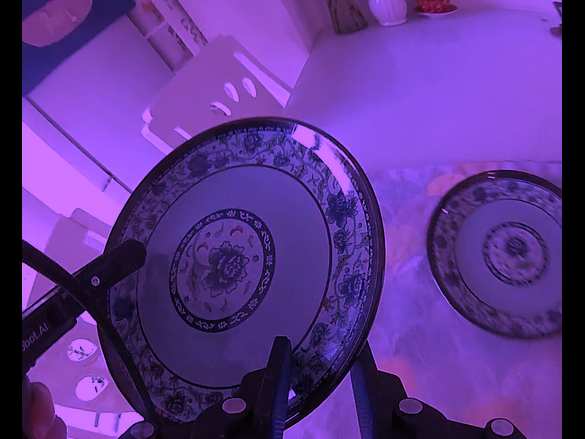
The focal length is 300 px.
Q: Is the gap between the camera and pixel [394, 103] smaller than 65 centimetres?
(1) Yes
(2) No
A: (1) Yes
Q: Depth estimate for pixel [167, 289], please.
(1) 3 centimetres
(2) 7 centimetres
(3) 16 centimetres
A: (3) 16 centimetres
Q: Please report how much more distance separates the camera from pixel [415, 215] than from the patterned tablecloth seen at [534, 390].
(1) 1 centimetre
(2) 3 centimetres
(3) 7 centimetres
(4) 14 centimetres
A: (4) 14 centimetres
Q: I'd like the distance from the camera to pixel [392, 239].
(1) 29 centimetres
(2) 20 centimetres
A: (1) 29 centimetres
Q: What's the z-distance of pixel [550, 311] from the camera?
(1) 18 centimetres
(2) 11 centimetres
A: (1) 18 centimetres
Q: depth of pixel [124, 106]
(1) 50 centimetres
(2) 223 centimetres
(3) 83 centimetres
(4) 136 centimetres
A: (3) 83 centimetres
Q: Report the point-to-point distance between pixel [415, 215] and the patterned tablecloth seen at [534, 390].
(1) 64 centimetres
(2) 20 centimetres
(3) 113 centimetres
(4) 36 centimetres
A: (2) 20 centimetres
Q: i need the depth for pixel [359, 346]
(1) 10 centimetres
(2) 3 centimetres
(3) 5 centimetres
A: (1) 10 centimetres
